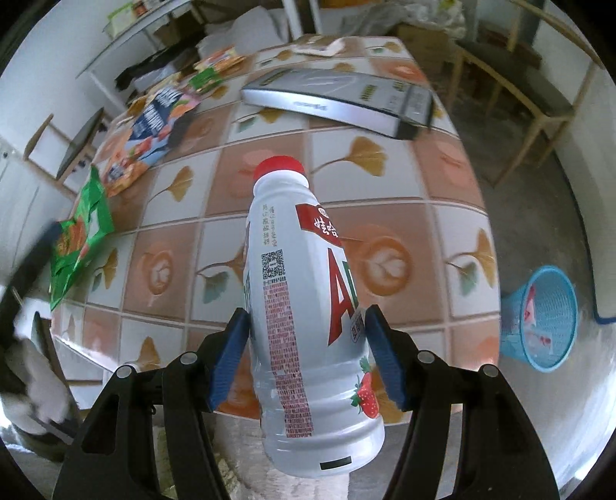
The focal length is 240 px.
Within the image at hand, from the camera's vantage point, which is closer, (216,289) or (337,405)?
(337,405)

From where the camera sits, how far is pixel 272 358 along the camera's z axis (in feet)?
0.32

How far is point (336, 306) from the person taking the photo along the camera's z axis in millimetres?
107

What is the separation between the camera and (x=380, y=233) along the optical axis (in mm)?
171

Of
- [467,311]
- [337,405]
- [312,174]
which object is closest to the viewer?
[337,405]

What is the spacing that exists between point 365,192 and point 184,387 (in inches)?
7.09

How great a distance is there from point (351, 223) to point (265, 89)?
0.18 meters

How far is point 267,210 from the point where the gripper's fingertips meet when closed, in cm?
6.6

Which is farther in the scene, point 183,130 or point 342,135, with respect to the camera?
point 183,130

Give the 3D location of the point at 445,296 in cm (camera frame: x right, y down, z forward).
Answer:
(10.0, 3.0, 14.7)

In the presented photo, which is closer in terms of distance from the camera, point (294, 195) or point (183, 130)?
point (294, 195)

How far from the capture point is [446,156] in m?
0.19

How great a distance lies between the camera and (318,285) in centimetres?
10.9

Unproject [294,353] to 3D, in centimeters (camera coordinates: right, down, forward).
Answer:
(-0.5, 4.3, 9.6)

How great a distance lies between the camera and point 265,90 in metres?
0.22

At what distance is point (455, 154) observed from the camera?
0.637ft

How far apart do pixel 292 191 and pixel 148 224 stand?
19.2 cm

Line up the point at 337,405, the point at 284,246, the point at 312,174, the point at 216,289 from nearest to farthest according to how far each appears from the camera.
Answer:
the point at 337,405
the point at 284,246
the point at 216,289
the point at 312,174

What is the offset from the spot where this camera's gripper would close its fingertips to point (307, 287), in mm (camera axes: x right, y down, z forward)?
(0, -21, -21)

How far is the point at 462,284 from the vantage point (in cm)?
14.9

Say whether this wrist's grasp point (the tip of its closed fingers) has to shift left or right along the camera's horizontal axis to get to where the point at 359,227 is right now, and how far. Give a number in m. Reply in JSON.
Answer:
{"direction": "right", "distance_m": 0.040}

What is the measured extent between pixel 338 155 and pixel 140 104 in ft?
1.74

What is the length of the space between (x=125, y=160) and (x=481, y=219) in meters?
0.44

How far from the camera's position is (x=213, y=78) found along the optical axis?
0.987 feet

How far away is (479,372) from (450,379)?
16 millimetres

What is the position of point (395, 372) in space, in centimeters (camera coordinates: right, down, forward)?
(3.3, 4.4, 7.5)

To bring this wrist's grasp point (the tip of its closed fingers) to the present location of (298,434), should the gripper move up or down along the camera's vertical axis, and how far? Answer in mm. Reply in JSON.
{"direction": "down", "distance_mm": 40}
